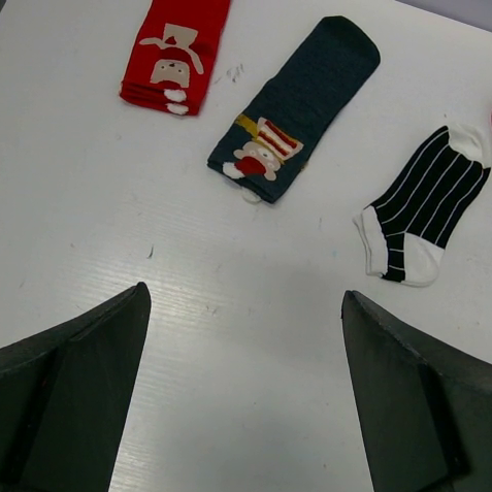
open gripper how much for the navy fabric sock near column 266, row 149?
The true width of the navy fabric sock near column 266, row 149 is 3.1in.

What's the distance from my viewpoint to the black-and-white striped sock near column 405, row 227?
The camera sees the black-and-white striped sock near column 405, row 227 at a depth of 16.0in.

